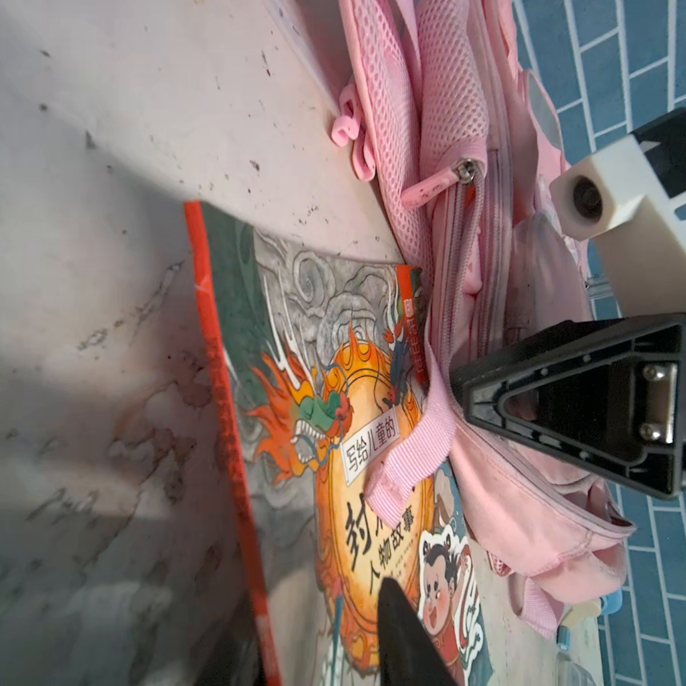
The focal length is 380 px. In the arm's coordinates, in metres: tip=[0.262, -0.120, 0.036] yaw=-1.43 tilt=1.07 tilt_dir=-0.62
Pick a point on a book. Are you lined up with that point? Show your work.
Book: pixel (309, 320)
Where the gripper would land if lowered vertically: (304, 594)
Offset right in the picture ~ 0.010 m
Offset up in the picture ~ 0.072 m
Picture right, in the arm's axes = (cos(yaw), sin(yaw)) = (cos(-1.43), sin(-1.43)) = (0.140, -0.990)
Picture up, in the arm's axes = (-sin(yaw), cos(yaw)) = (0.990, 0.140)
Move = offset right * picture right + offset up * picture up = 0.010 * (0.140, -0.990) + 0.072 * (0.990, 0.140) = (0.073, 0.000) m
New position = tip + move = (0.262, -0.120) + (0.073, 0.000) = (0.335, -0.120) m
Distance to move = sqrt(0.073**2 + 0.000**2) = 0.073 m
Lined up (within 0.02 m)? 0.073 >= 0.02, so no
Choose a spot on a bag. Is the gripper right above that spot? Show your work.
Bag: pixel (466, 177)
Where the gripper would land if lowered vertically: (304, 594)
Offset right in the picture ~ 0.083 m
Offset up in the picture ~ 0.151 m
Picture right, in the arm's axes = (cos(yaw), sin(yaw)) = (cos(-1.43), sin(-1.43)) = (0.140, -0.990)
Picture up, in the arm's axes = (-sin(yaw), cos(yaw)) = (0.990, 0.140)
Move = offset right * picture right + offset up * picture up = 0.083 * (0.140, -0.990) + 0.151 * (0.990, 0.140) = (0.161, -0.061) m
New position = tip + move = (0.262, -0.120) + (0.161, -0.061) = (0.423, -0.181) m
Distance to move = sqrt(0.161**2 + (-0.061)**2) = 0.172 m
Lined up (within 0.02 m)? 0.172 >= 0.02, so no
